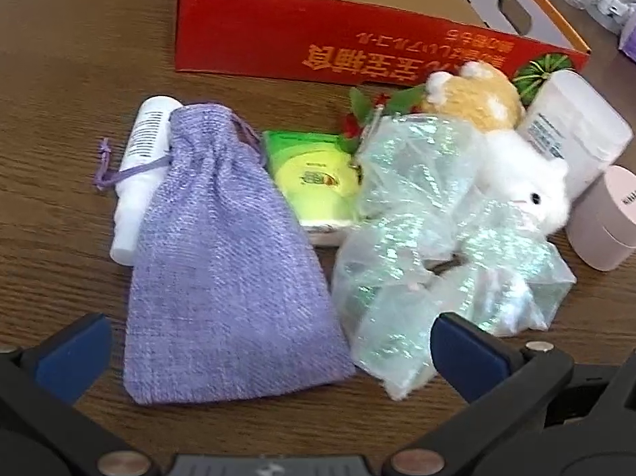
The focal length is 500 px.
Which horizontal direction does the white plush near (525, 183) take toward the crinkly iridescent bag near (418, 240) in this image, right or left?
left
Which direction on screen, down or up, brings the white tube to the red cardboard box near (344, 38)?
up
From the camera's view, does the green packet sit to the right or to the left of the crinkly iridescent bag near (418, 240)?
left
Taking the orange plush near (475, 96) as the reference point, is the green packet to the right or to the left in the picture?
left
